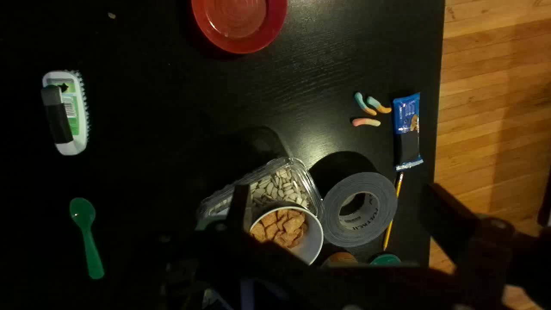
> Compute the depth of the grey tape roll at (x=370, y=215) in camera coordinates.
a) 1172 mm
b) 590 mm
b
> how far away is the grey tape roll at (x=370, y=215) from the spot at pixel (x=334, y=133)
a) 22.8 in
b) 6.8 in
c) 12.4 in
b
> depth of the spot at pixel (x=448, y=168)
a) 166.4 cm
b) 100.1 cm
a
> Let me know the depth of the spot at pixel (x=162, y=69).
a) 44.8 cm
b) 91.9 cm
a
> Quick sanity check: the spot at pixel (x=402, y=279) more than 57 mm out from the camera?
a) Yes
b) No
a
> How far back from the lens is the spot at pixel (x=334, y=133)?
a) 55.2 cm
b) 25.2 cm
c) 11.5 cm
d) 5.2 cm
a
